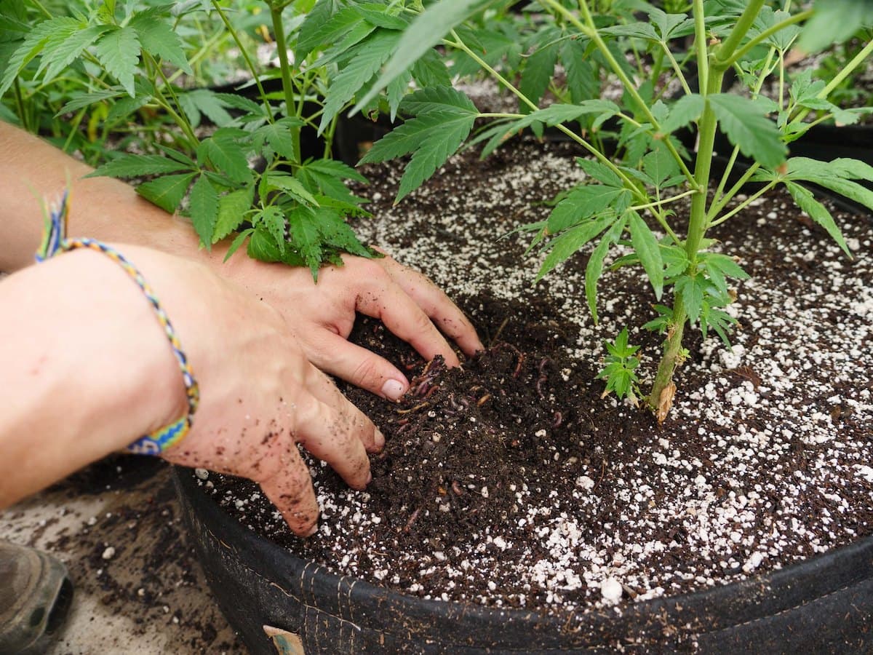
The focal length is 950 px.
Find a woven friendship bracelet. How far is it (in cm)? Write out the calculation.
Pixel: (191, 388)
Edge pixels: (60, 201), (186, 432)
Span in pixels = sqrt((186 - 60)^2 + (432 - 201)^2) = 263 px
True span ≈ 7.5 cm
Distance from the camera = focal length * true span / span in pixels = 950 * 7.5 / 263 = 27.1 cm
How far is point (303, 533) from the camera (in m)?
0.34
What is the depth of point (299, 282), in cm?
39.0
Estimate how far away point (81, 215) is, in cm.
39.5
